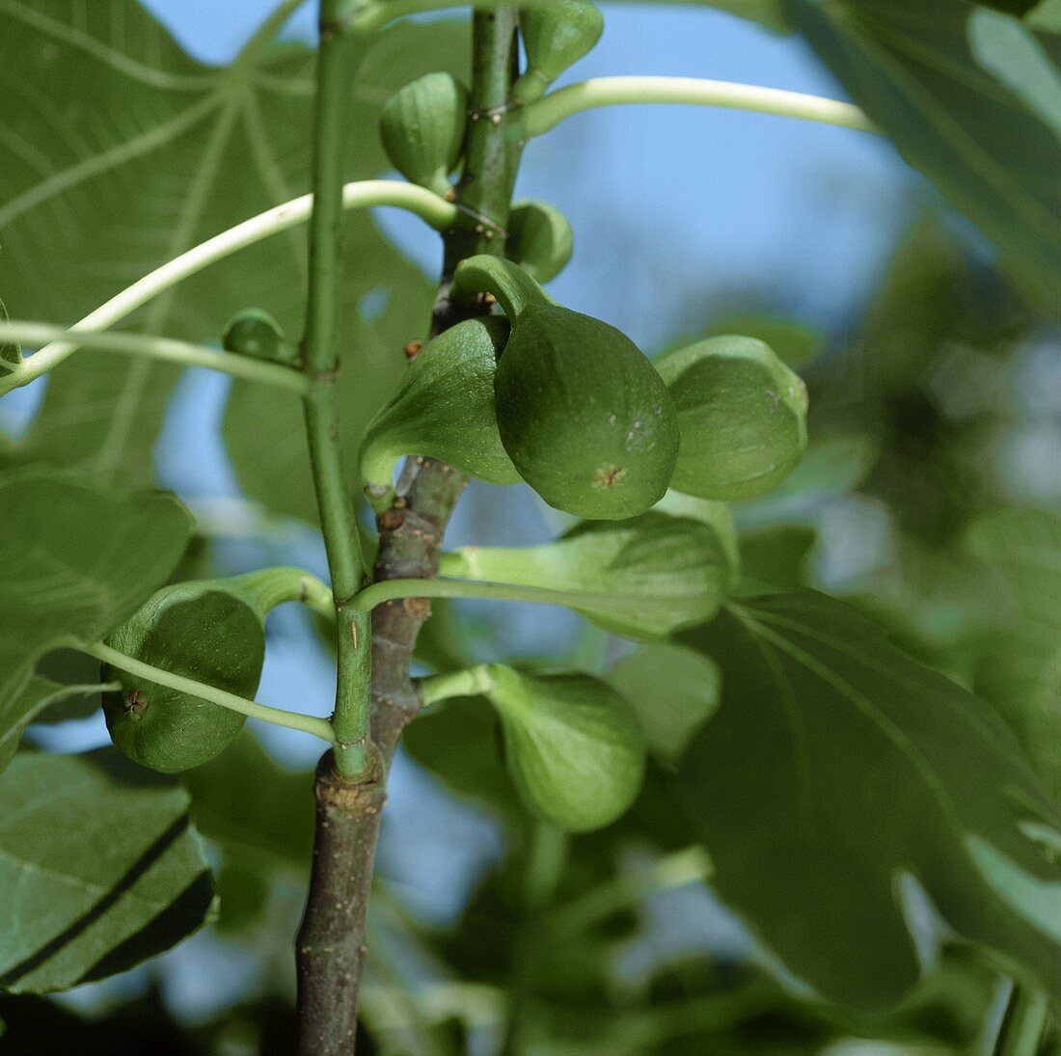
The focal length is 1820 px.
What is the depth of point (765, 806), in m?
0.422
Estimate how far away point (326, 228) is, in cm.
30.4
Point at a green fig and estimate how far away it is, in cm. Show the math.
Pixel: (617, 572)
Edges: (442, 563), (732, 577)
Span in pixels = √((732 - 442)² + (577 - 563)²) = 290 px
True span ≈ 6.2 cm
Distance = focal length · true span / span in pixels = 1820 · 6.2 / 290 = 38.9 cm
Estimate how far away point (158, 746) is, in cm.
33.8
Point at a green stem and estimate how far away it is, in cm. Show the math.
Pixel: (689, 96)
Edges: (527, 106), (877, 128)
Span in pixels = √((877 - 527)² + (128 - 106)²) = 351 px
True span ≈ 7.4 cm
Distance = focal length · true span / span in pixels = 1820 · 7.4 / 351 = 38.4 cm
